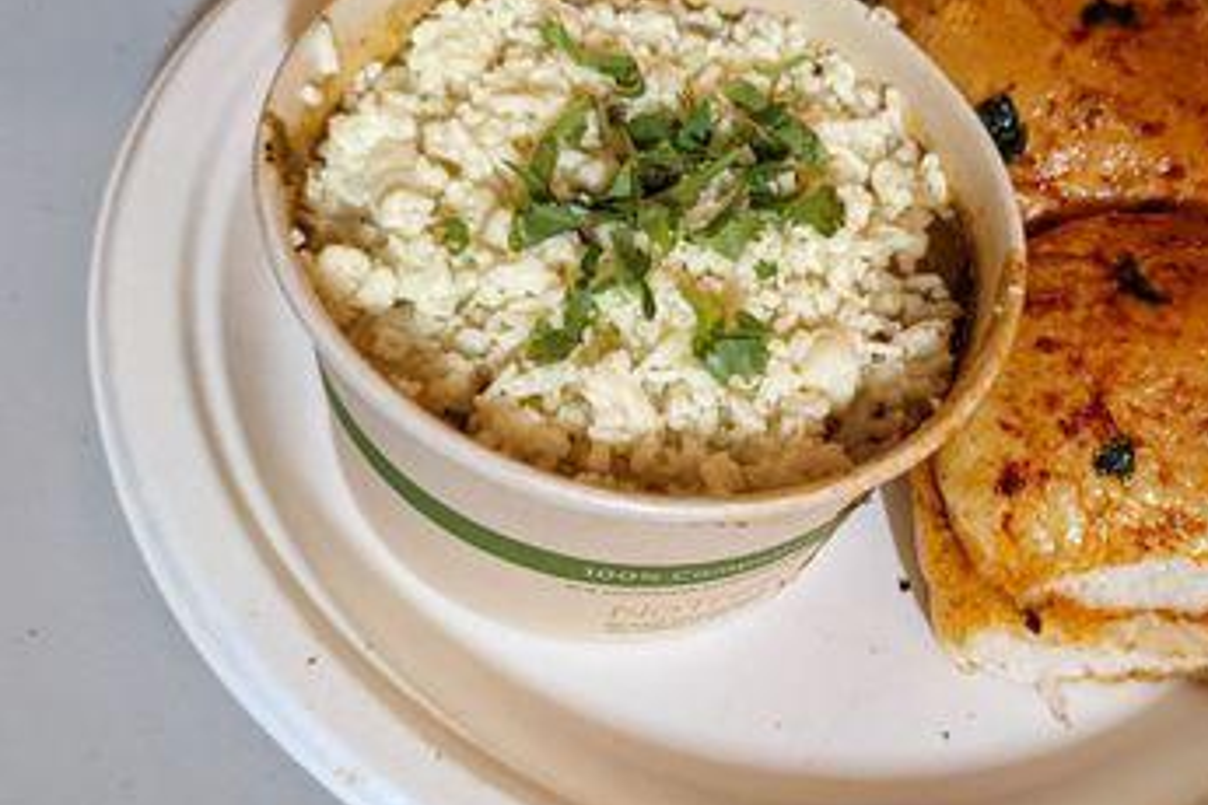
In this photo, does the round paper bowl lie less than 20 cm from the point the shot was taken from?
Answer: no
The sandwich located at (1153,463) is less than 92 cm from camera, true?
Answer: yes
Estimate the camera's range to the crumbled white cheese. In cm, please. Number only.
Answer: 36.0
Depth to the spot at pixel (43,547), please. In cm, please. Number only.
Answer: 37.6
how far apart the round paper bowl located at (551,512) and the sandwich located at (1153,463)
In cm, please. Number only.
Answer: 9.9
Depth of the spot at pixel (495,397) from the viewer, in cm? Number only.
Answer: 35.2
